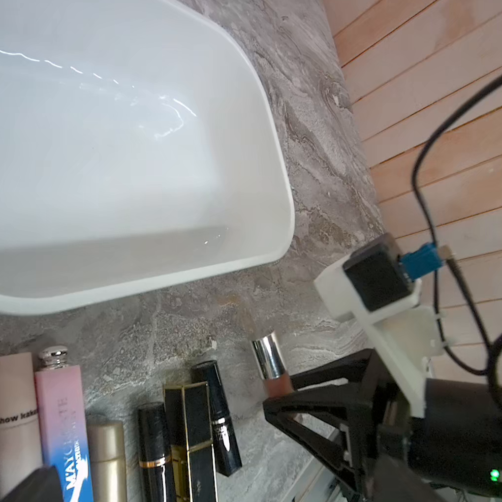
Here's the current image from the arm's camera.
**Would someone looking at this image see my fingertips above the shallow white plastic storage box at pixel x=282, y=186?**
no

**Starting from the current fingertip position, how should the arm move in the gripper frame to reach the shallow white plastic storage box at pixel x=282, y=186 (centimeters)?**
5.1 right / 3.9 up / 19.9 forward

